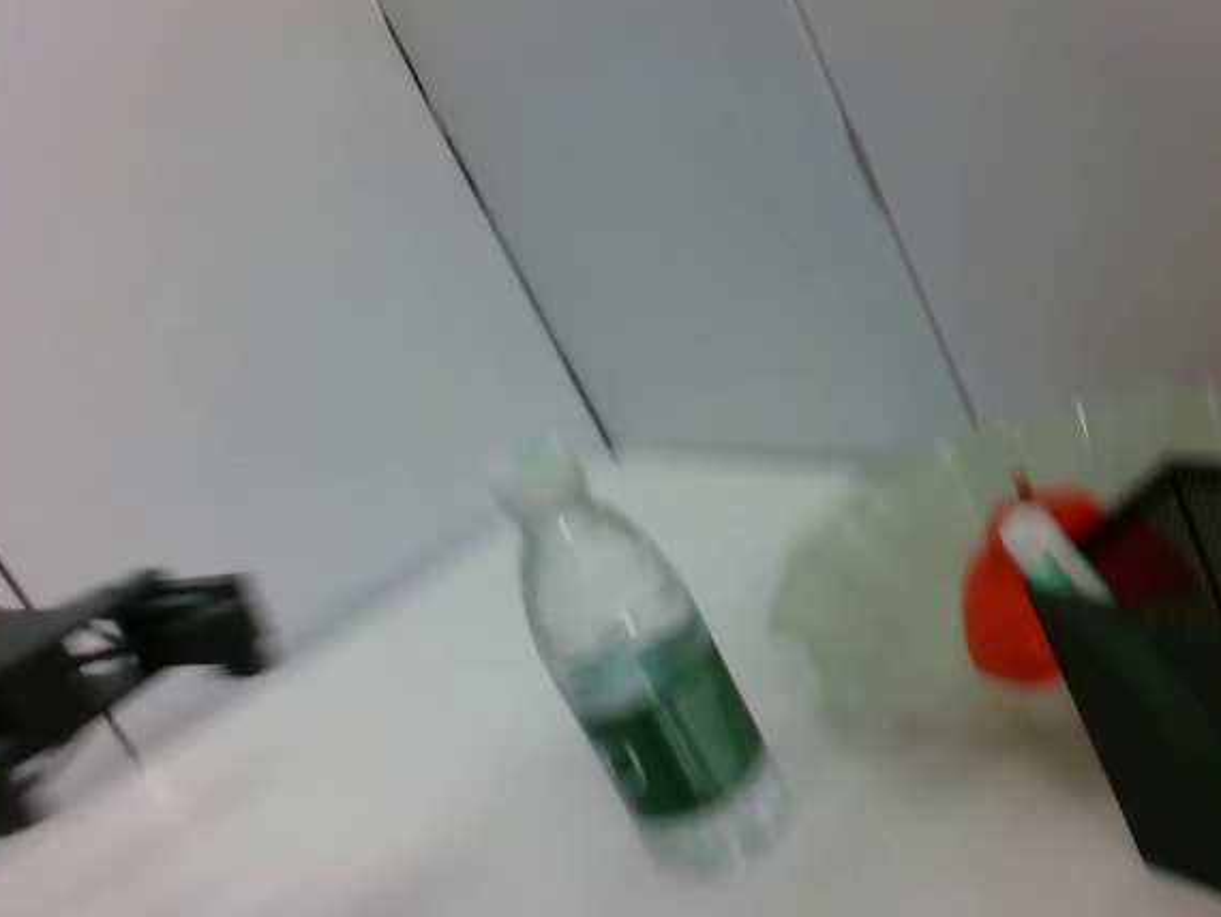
real length of the bottle located at <641, 701>?
1) 173 mm 2) 109 mm
=> 1)
What distance separates the bottle located at <641, 701> from the camera?
1) 464 mm 2) 1017 mm
=> 1)
Looking at the bottle located at <641, 701>, how wide is it?
1) 58 mm 2) 115 mm 3) 82 mm
=> 1)
